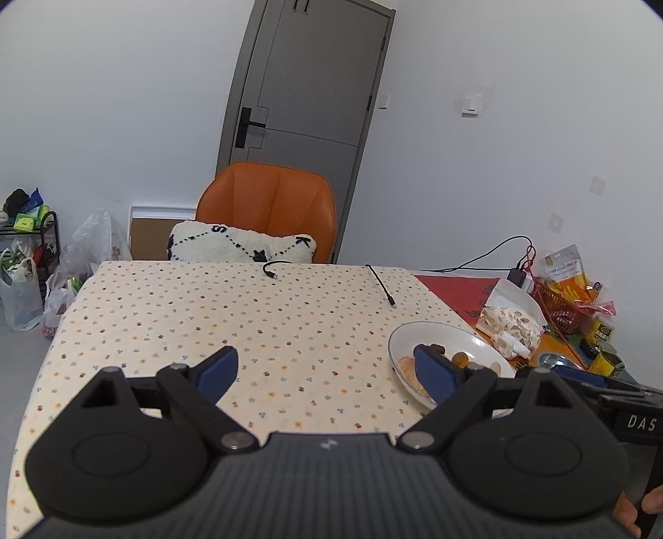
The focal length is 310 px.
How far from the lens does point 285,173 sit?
1055 mm

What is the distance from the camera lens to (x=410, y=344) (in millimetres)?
446

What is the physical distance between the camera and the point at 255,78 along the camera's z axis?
4.696 feet

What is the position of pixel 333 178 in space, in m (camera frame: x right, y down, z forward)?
(0.033, -0.628, 1.915)

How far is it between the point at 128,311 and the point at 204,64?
5.111 feet

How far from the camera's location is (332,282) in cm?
63.2

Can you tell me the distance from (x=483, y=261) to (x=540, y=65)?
830mm

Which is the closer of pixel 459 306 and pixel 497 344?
pixel 497 344

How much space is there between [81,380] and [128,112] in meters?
1.63

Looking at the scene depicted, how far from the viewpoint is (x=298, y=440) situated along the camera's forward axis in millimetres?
59

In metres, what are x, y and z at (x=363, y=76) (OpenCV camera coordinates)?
(0.225, -1.267, 1.652)

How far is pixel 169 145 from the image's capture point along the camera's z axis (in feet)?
4.70

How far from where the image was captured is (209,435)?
0.06 m

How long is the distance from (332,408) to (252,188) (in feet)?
2.85

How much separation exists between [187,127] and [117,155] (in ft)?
1.44

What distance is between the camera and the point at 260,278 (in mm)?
582

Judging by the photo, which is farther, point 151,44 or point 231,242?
point 151,44

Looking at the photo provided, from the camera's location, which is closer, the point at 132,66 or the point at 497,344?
the point at 497,344

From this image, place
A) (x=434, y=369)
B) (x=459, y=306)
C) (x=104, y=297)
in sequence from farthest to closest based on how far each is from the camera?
(x=459, y=306), (x=104, y=297), (x=434, y=369)

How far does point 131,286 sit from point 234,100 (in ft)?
4.68

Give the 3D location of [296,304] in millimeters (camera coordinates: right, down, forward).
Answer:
(-53, 47, 524)

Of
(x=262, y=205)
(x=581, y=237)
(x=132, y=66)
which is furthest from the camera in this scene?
(x=132, y=66)

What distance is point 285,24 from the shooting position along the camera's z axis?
132.0cm
